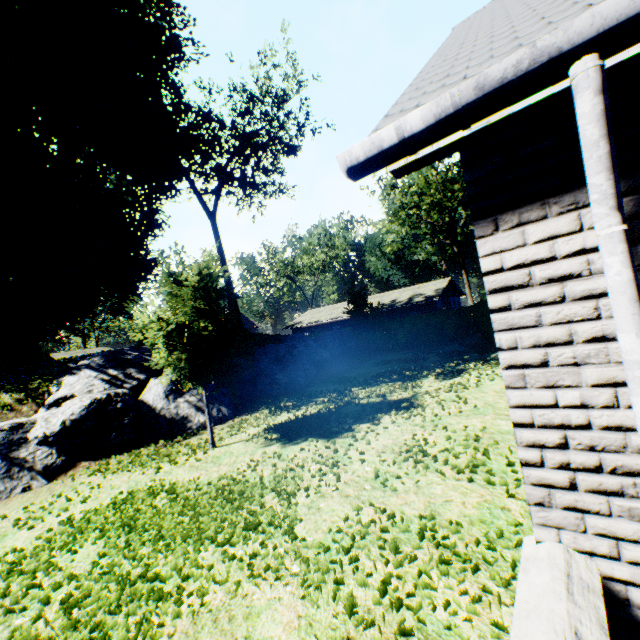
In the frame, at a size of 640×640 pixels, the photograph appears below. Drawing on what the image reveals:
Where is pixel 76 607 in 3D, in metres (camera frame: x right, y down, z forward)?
(-2.55, 3.01, 3.35)

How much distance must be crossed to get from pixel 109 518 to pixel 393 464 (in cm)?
464

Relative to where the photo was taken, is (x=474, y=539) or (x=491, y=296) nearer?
(x=491, y=296)

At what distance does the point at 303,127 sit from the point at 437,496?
22.8m

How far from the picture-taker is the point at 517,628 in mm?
1477

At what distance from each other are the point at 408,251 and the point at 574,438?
75175 millimetres

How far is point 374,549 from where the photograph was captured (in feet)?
11.0

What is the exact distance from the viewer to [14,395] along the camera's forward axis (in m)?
9.91

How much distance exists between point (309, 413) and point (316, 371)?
390 inches

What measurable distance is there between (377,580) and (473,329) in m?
21.6

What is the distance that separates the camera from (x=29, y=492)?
281 inches

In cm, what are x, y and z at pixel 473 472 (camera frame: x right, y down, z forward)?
(202, 200, 420)

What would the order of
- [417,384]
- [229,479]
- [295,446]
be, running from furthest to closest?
[417,384] > [295,446] > [229,479]

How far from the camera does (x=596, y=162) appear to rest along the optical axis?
146 centimetres

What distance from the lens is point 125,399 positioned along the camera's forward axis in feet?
31.0

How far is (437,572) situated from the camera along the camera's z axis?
276 centimetres

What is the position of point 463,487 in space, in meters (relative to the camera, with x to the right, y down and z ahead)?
(1.78, 2.08, 3.98)

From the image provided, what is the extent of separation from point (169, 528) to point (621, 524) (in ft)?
16.3

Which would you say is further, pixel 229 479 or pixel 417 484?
pixel 229 479

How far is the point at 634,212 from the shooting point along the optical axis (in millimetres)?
1564

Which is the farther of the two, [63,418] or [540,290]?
[63,418]

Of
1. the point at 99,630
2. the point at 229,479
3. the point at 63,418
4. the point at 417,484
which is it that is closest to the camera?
the point at 99,630

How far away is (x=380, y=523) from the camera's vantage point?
3758mm
